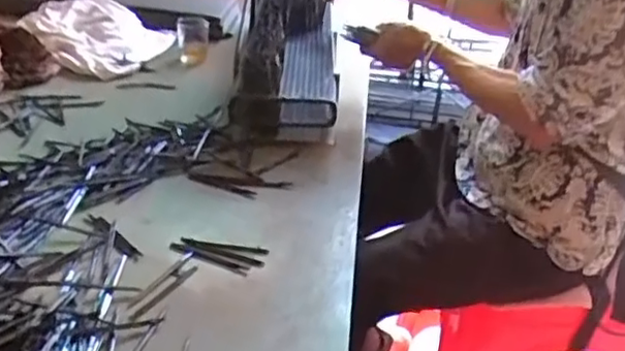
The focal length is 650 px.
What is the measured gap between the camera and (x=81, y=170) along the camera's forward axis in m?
0.82

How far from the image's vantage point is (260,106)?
93.0 cm

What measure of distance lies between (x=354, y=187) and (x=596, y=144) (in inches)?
12.68

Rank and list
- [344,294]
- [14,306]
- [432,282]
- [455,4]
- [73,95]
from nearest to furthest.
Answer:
[14,306], [344,294], [432,282], [73,95], [455,4]

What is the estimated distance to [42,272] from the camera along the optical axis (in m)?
0.69

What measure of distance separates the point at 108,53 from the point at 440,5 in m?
0.63

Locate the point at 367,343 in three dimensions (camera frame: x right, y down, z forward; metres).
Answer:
(0.096, 0.294, 1.152)

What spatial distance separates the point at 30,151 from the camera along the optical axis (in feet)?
2.94

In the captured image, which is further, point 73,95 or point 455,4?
point 455,4

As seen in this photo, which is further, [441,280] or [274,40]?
[274,40]

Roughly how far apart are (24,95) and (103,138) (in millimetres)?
215

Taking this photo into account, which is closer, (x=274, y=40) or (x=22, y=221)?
(x=22, y=221)

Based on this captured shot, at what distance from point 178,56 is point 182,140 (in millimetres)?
359

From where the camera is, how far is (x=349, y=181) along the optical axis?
0.92 m

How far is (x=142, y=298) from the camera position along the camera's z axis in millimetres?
652

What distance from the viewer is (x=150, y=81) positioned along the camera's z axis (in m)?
1.13

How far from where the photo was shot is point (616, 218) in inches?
34.59

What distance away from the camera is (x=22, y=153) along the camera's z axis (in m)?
0.88

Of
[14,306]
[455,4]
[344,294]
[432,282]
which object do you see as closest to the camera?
[14,306]

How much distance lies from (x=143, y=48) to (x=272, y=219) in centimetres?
63.3

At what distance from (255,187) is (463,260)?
0.982 ft

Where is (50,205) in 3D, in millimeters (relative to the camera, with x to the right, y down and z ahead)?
(-300, 35, 761)

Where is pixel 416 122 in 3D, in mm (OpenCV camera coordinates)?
(401, -205, 2499)
